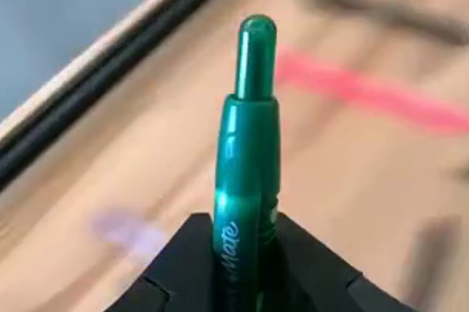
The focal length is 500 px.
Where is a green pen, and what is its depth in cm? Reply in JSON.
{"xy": [239, 180], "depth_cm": 8.1}
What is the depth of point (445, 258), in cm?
30.9
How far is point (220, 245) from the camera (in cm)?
8.4
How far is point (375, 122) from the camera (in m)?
0.360
